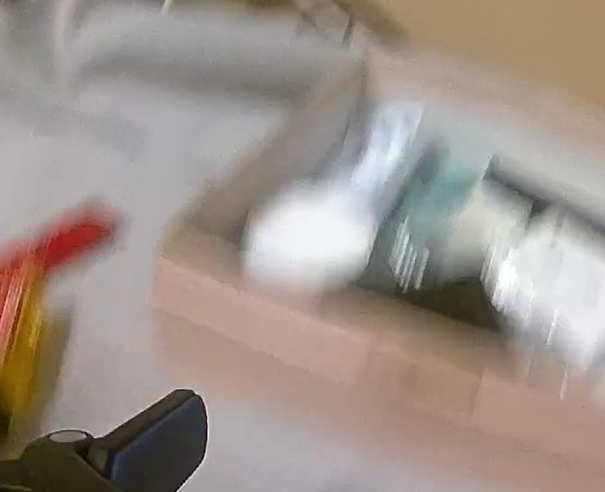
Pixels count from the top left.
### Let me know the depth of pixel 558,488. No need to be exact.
Estimated at 20 cm.

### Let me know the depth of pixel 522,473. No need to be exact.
Estimated at 21 cm.

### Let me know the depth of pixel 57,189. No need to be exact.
Estimated at 36 cm.

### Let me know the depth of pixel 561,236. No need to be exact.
Estimated at 31 cm.

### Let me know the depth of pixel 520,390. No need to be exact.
Estimated at 19 cm.

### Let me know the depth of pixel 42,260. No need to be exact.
Estimated at 31 cm.

